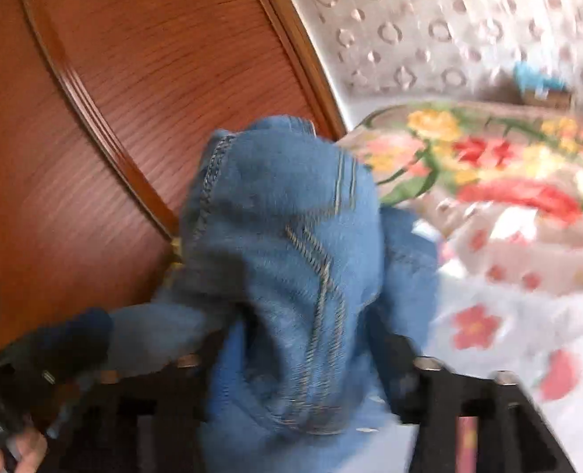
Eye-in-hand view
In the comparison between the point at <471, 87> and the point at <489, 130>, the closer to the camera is the point at <489, 130>.
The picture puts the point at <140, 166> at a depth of 54.2 centimetres.
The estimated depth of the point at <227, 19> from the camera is 60.6 centimetres.
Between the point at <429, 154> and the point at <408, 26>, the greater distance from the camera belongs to the point at <408, 26>.
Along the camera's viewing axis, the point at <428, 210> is 52.1 centimetres out.
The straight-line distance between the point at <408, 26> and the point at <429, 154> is 109.2 centimetres.
